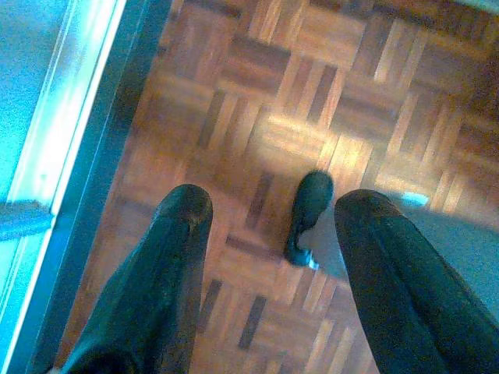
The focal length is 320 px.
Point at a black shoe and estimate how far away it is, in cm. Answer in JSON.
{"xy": [314, 194], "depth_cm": 59.5}
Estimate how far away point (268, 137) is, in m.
0.633
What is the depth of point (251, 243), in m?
0.645
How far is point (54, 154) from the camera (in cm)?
53.0
